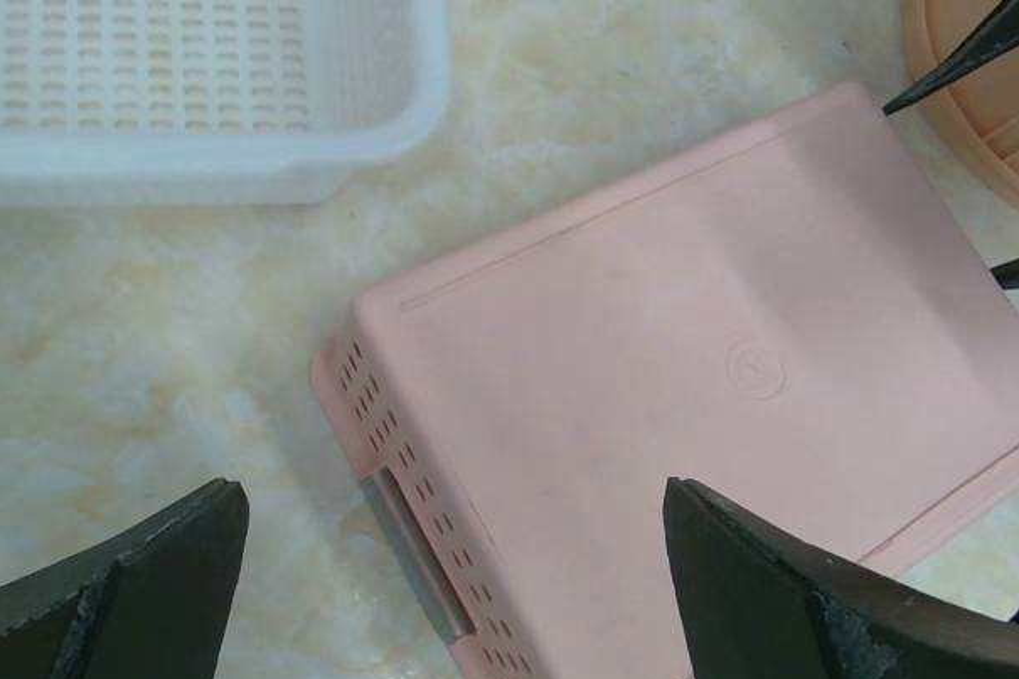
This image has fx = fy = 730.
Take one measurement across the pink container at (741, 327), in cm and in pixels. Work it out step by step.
True span ≈ 28.2 cm
Edges: (423, 578), (962, 234)
Apparent span = √((962 − 423)² + (578 − 234)²) = 639 px
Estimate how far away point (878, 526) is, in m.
0.28
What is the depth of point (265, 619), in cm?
30.8
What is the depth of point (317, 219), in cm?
35.4
